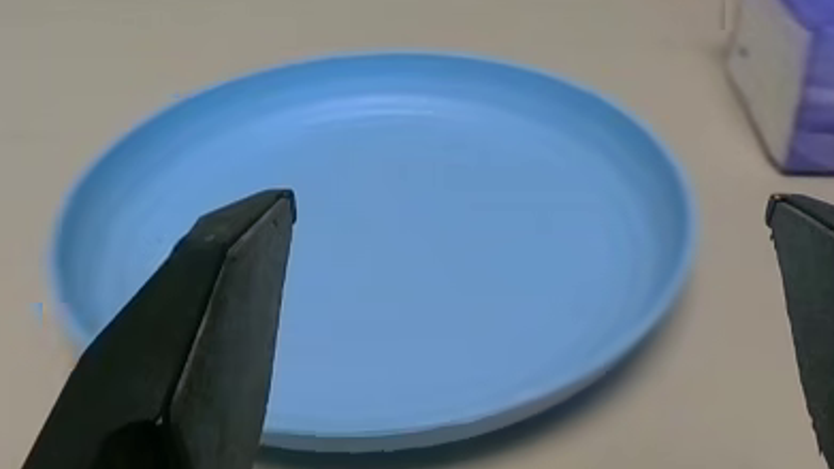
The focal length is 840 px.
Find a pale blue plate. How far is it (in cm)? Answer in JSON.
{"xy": [380, 239], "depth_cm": 26.6}
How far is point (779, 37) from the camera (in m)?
0.30
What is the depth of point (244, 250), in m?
0.10
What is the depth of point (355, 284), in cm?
24.7
